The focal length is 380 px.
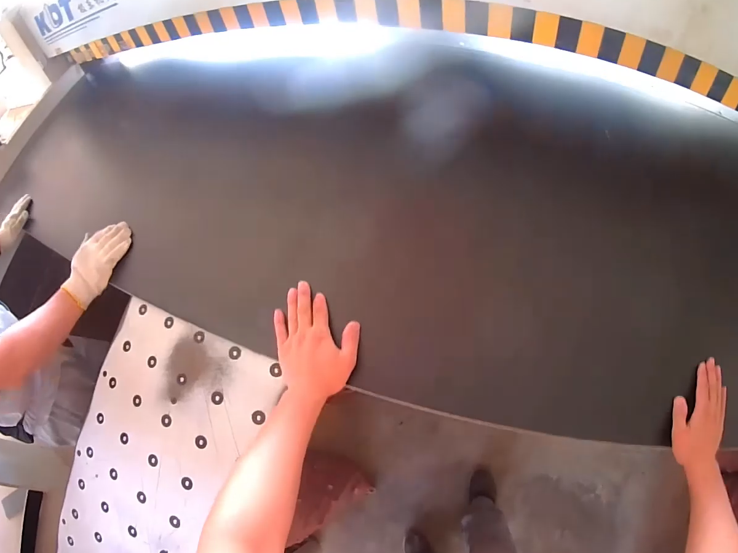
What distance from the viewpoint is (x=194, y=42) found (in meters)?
0.914

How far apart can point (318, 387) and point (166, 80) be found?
1.069 metres

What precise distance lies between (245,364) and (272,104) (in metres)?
0.566

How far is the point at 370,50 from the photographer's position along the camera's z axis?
28.67 inches

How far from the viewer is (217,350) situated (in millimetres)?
560

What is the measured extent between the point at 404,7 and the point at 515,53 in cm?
26.3

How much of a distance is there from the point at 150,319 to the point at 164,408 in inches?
6.64

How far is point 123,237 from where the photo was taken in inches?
26.20

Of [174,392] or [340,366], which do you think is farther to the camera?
[174,392]

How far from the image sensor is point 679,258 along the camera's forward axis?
621mm

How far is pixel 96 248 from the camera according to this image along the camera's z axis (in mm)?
617

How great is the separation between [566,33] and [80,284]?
113.9 cm

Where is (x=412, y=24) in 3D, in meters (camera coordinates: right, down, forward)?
(0.096, -0.559, 0.700)

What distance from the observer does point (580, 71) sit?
2.008 ft

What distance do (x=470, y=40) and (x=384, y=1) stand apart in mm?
211

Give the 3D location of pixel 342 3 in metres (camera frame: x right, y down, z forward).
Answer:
(-0.065, -0.626, 0.703)

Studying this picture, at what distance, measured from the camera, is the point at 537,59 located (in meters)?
0.633

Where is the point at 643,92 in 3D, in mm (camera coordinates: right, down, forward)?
(608, -391, 594)

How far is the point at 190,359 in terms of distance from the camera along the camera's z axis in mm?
561
